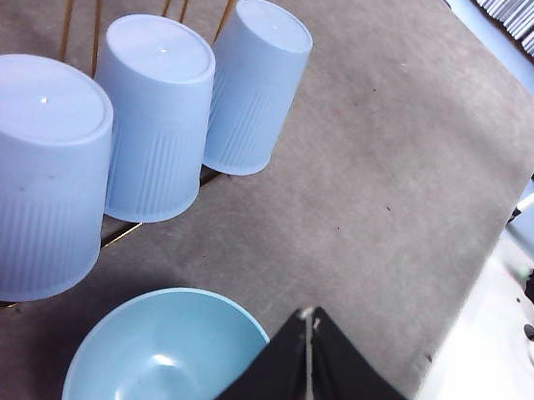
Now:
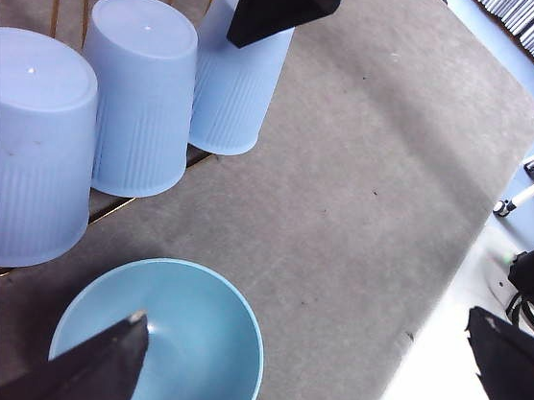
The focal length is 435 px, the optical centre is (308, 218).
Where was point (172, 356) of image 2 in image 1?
[187, 387]
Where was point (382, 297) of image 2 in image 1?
[399, 318]
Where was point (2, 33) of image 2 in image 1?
[12, 60]
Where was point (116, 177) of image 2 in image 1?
[129, 203]
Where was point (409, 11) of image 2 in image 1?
[417, 20]
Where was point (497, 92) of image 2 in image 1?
[507, 101]
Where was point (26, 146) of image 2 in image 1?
[39, 180]
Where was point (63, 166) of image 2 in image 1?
[77, 198]
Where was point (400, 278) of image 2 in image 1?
[417, 297]
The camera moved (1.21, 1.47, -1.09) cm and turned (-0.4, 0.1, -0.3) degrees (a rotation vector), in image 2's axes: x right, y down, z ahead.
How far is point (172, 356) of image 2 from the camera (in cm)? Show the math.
Same point in image 1: (187, 387)
Lens distortion: small
Corrected for the turn = (187, 387) rotated by (0.4, -0.1, 0.3) degrees = (186, 383)
Shift in y = 383 - 356 = 27 px
Pixels from centre = 383 - 218 = 165 px
Depth = (focal length × move down - pixels from centre × move ahead) / shift = (435 × 1.47 - 165 × (-1.09)) / 27 = (639.45 - (-179.85)) / 27 = 819.3 / 27 = 30.3 cm
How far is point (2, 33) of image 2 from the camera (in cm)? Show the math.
Same point in image 1: (12, 60)
Lens distortion: small
Corrected for the turn = (12, 60) rotated by (0.4, -0.1, 0.3) degrees = (11, 55)
Shift in y = 55 - 33 = 22 px
Pixels from centre = 55 - 218 = -163 px
Depth = (focal length × move down - pixels from centre × move ahead) / shift = (435 × 1.47 - (-163) × (-1.09)) / 22 = (639.45 - 177.67) / 22 = 461.78 / 22 = 21.0 cm
